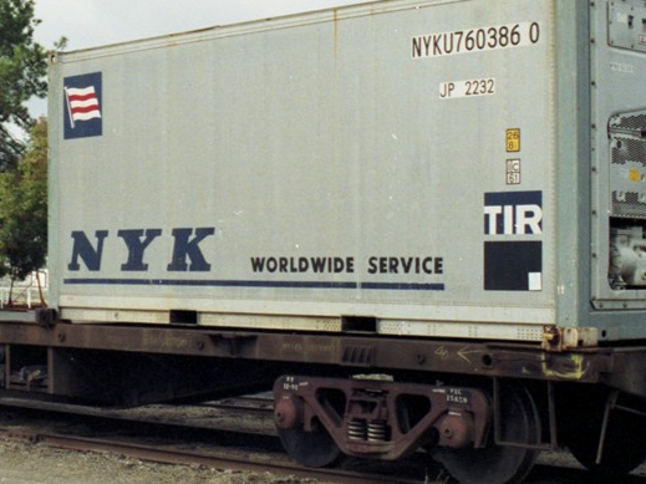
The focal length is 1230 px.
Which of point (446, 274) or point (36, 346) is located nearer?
point (446, 274)

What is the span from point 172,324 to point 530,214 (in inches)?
147

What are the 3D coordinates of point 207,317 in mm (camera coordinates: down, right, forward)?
(693, -1058, 11125)

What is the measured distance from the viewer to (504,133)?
933 centimetres

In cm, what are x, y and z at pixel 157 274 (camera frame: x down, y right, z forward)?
(30, -156, 1146)

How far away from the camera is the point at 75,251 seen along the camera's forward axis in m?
12.2

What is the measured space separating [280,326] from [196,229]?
1.31m

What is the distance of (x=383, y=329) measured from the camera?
9979mm

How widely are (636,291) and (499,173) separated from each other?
142cm

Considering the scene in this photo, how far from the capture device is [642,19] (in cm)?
977

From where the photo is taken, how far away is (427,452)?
35.8ft

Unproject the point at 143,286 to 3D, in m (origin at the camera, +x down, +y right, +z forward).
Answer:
(0.42, -1.70, 11.54)

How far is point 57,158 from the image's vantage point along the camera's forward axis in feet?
40.8

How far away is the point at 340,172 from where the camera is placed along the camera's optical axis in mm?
10231

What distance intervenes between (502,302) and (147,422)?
633 centimetres

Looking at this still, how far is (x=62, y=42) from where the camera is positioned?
48883 millimetres

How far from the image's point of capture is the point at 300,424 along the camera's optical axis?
10859 mm

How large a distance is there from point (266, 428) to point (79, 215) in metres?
3.63

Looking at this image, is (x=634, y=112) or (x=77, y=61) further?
(x=77, y=61)

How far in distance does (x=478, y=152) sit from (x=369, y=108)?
107cm
